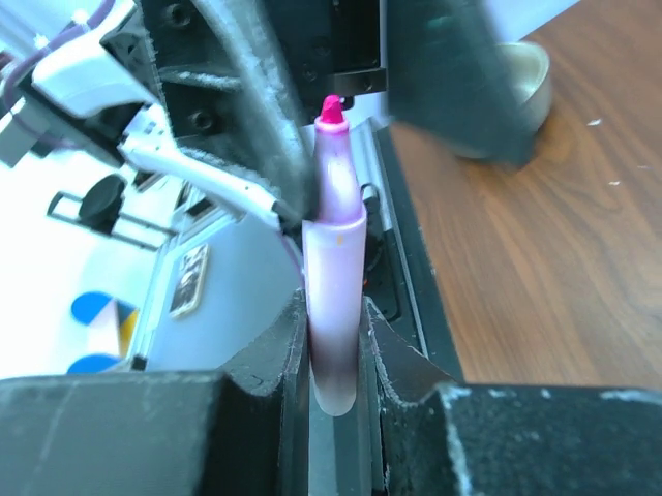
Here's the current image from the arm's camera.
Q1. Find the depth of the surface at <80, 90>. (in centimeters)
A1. 35.9 cm

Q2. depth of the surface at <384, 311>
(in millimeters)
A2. 462 mm

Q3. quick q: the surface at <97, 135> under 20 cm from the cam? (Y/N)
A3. N

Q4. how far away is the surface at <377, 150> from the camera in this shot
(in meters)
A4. 0.641 m

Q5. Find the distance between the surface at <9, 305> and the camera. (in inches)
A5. 78.0 in

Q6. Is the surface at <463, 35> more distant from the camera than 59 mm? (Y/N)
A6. Y

